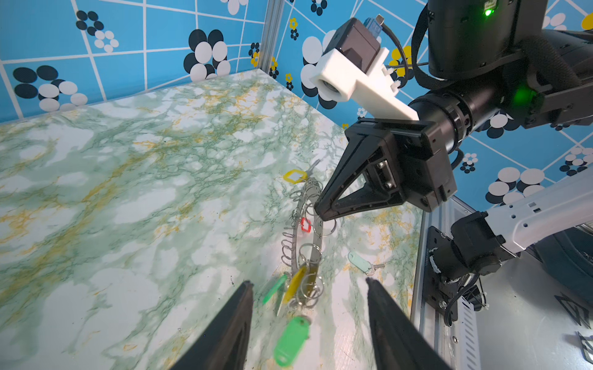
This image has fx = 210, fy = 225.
<question>In this picture, how far from the camera is the pale mint key at (x=359, y=262), in centimetres? No need to be exact. Say it as you would aloud.</question>
<answer>forty centimetres</answer>
<question>quick one: wrist camera frame, up or down for the fingers to point at the green-tagged key at (x=292, y=339)</question>
<answer>down</answer>
<question>For alignment with the green-tagged key at (x=292, y=339), is a rightward move of the end effector required? Return a boolean.</question>
<answer>false</answer>
<question>In this wrist-cam shot, is the pale mint key at (x=359, y=262) on the left or the right side of the fingers?</question>
<answer>right</answer>
